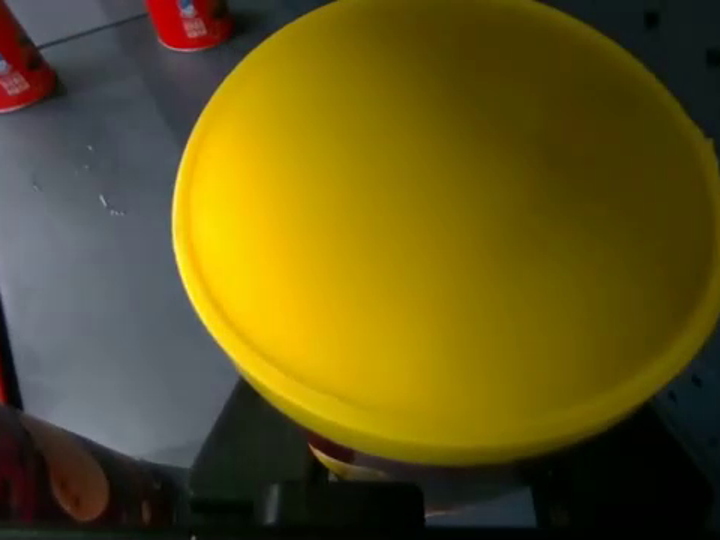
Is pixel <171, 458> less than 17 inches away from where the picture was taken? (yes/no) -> yes
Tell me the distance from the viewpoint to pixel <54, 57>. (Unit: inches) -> 17.5 inches
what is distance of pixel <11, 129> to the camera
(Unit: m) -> 0.394 metres
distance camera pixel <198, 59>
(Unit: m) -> 0.439 metres
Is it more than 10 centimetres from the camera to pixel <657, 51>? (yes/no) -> yes
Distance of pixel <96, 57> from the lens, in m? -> 0.443 metres
